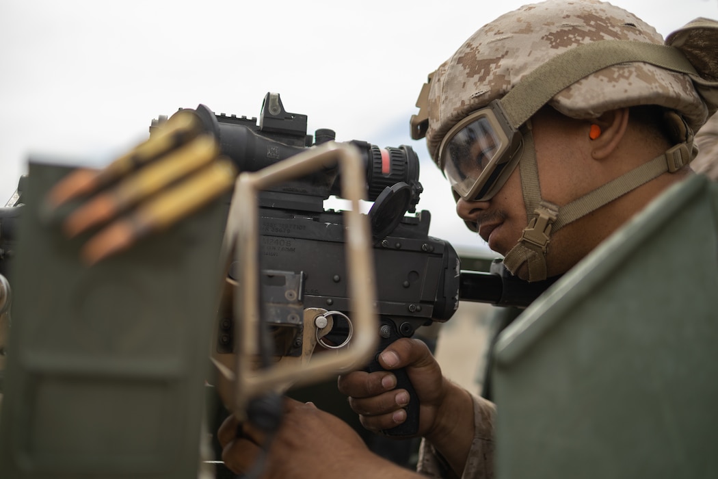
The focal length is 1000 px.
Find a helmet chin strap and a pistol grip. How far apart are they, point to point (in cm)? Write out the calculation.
Helmet chin strap: pixel (580, 205), depth ≈ 89.5 cm
Pistol grip: pixel (400, 381), depth ≈ 96.4 cm
Offset across the image ≈ 23.2 cm
Depth offset = 96.4 - 89.5 = 6.9 cm
Total distance = √(offset across the image² + depth offset²) = √(23.2² + 6.9²) = 24.2 cm
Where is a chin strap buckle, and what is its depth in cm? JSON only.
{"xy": [541, 226], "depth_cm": 90.0}
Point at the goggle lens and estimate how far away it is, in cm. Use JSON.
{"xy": [477, 155], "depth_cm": 93.0}
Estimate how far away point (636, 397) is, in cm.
57.9
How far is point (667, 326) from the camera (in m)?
0.58
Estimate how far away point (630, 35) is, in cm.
91.8
